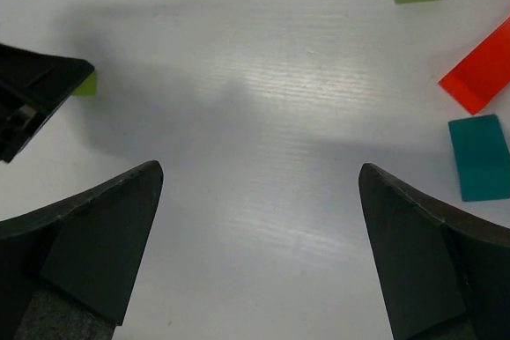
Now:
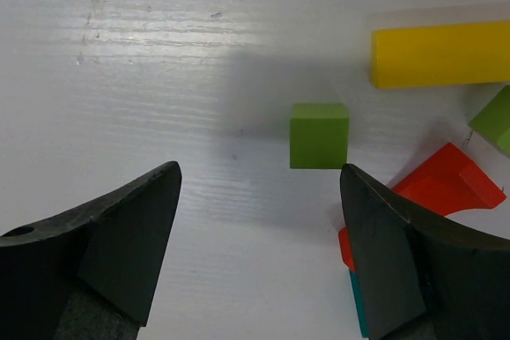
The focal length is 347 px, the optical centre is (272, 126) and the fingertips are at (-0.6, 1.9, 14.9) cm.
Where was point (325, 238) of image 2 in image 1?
[424, 94]
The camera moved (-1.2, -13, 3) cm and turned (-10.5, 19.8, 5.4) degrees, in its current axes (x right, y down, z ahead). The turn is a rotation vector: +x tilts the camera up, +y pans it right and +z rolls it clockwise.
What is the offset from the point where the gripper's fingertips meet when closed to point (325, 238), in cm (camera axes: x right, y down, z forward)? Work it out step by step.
Same point in image 1: (424, 94)
Lens distortion: small
Corrected for the turn = (424, 94) rotated by (10.5, -19.8, -5.4) degrees = (292, 25)
Parallax in y = 25 - 238 = -213 px
Pixels from centre = 25 - 126 = -101 px
Depth = (focal length * move down - pixels from centre * move ahead) / parallax = (347 * (-13) - (-101) * 3) / (-213) = (-4511 - (-303)) / (-213) = -4208 / (-213) = 19.8 cm
Right of the camera = (x - centre x) * depth / focal length = (325 - 272) * 19.8 / 347 = 3.0 cm
Down from the camera = (y - centre y) * depth / focal length = (238 - 126) * 19.8 / 347 = 6.4 cm
Offset = (right, down, depth) - fingertips = (3.0, 6.4, 19.8) - (-0.6, 1.9, 14.9) = (3.6, 4.5, 4.9) cm
Would closing now pinch that exact spot? no
